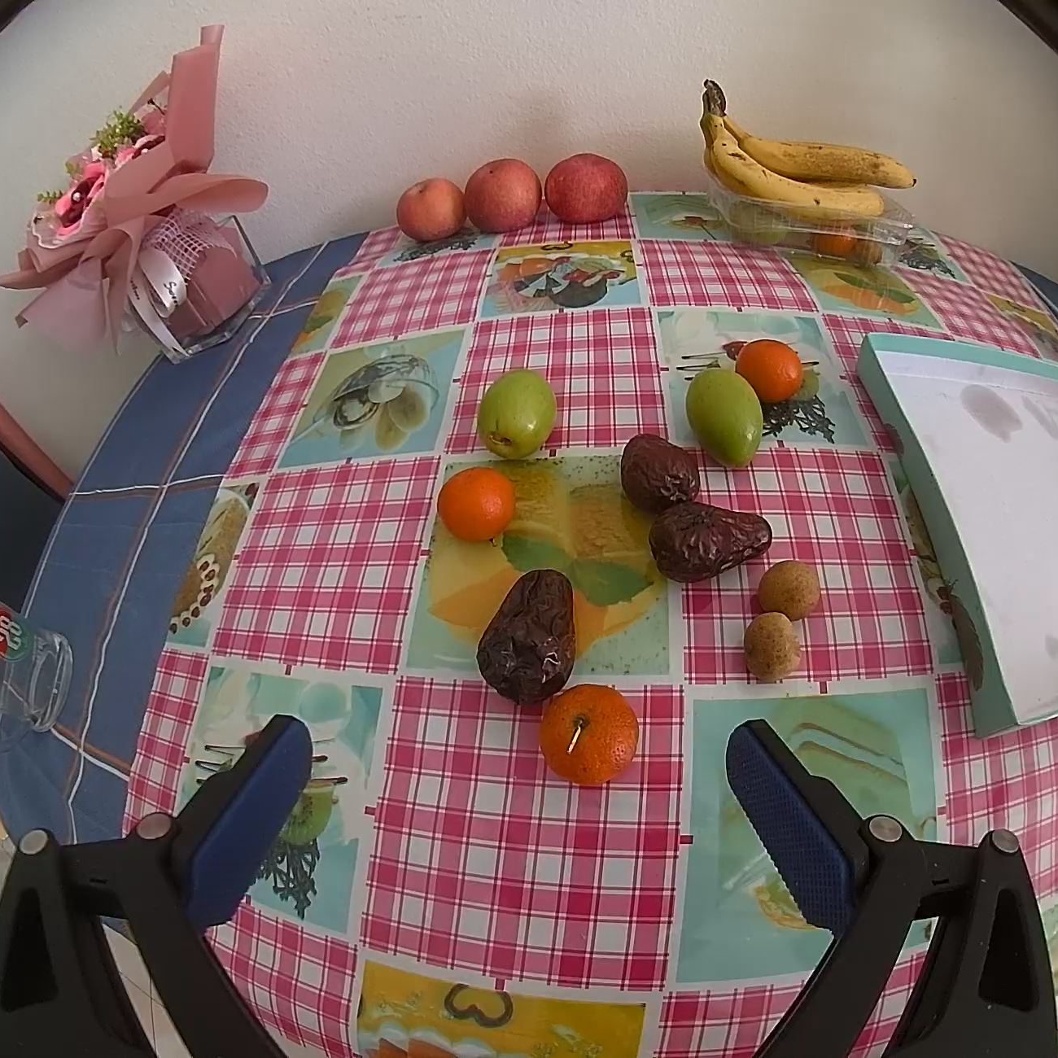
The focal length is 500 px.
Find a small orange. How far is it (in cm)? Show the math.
Position in the image: (476, 501)
Edge pixels: (437, 504), (514, 504)
Span in pixels = 514 - 437 = 77 px
Real span ~ 3.5 cm
Depth = focal length * real span / span in pixels = 500 * 3.5 / 77 = 22.7 cm
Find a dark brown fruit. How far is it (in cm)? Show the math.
Position in the image: (526, 644)
Edge pixels: (497, 613), (573, 660)
Span in pixels = sqrt((573 - 497)**2 + (660 - 613)**2) = 89 px
Real span ~ 3.4 cm
Depth = focal length * real span / span in pixels = 500 * 3.4 / 89 = 19.1 cm
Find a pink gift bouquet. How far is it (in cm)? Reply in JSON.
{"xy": [164, 225], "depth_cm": 27.8}
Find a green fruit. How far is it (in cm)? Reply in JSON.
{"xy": [725, 413], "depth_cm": 21.4}
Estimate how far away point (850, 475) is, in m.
0.216
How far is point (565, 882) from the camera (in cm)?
16.2
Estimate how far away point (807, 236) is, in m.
0.297
